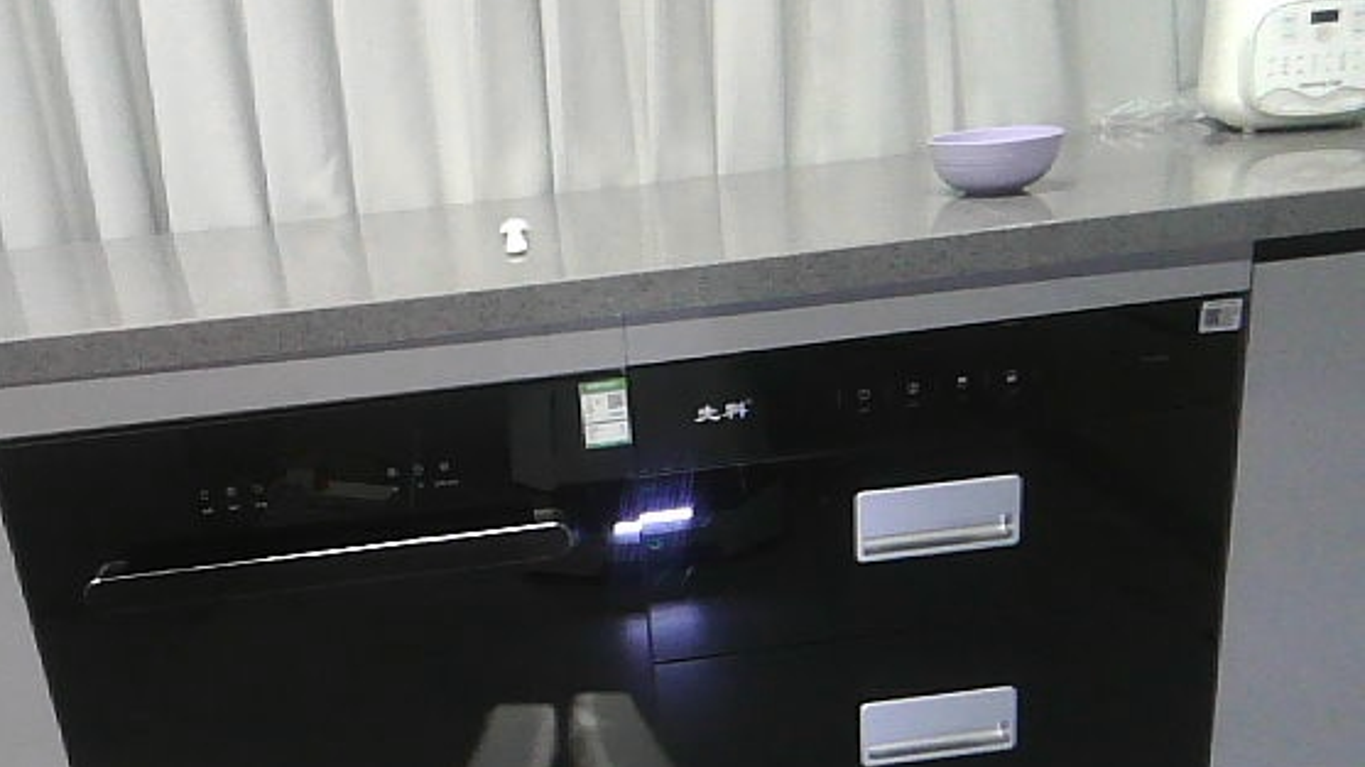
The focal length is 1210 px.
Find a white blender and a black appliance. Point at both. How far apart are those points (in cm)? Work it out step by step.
White blender: at (1285, 25), depth ≈ 141.5 cm
Black appliance: at (900, 581), depth ≈ 121.8 cm
Difference across the image ≈ 80.3 cm
Depth difference = 141.5 - 121.8 = 19.7 cm
Total distance = √(difference across the image² + depth difference²) = √(80.3² + 19.7²) = 82.7 cm
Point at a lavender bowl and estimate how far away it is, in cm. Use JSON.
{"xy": [986, 160], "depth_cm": 121.3}
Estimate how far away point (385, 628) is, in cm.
118.1
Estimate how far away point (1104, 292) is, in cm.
112.7
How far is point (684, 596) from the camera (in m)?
1.20
